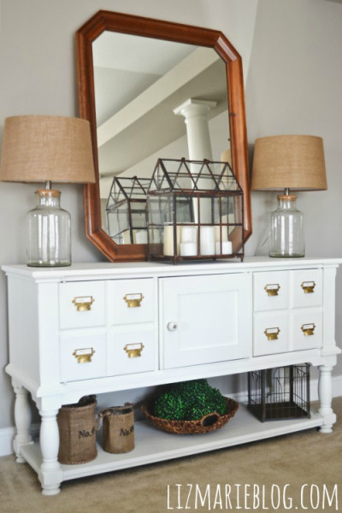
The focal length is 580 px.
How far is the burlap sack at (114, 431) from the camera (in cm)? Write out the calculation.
Endpoints: (117, 406), (117, 454)
Actual span: about 18.7 cm
Span in the image = 454 - 406 = 48 px
Distance from the camera = focal length * actual span / span in the image = 580 * 18.7 / 48 = 226.0 cm
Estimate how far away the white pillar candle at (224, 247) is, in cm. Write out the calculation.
Endpoints: (215, 247), (232, 247)
Actual span: about 7.4 cm
Span in the image = 232 - 215 = 17 px
Distance from the camera = focal length * actual span / span in the image = 580 * 7.4 / 17 = 252.5 cm
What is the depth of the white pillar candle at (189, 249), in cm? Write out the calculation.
Endpoints: (180, 249), (197, 249)
Actual span: about 7.0 cm
Span in the image = 197 - 180 = 17 px
Distance from the camera = focal length * actual span / span in the image = 580 * 7.0 / 17 = 238.8 cm
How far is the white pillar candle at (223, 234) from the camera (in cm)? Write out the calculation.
Endpoints: (223, 225), (223, 241)
Actual span: about 6.9 cm
Span in the image = 241 - 225 = 16 px
Distance from the camera = focal length * actual span / span in the image = 580 * 6.9 / 16 = 250.1 cm
